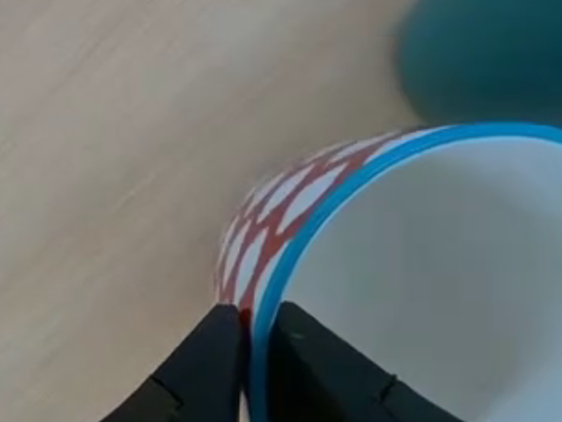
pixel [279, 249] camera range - 9.6 cm.
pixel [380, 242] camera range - 15.5 cm.
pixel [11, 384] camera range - 17.7 cm.
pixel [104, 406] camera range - 18.7 cm.
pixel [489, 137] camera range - 11.1 cm.
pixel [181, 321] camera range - 19.4 cm.
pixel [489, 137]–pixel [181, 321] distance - 11.9 cm.
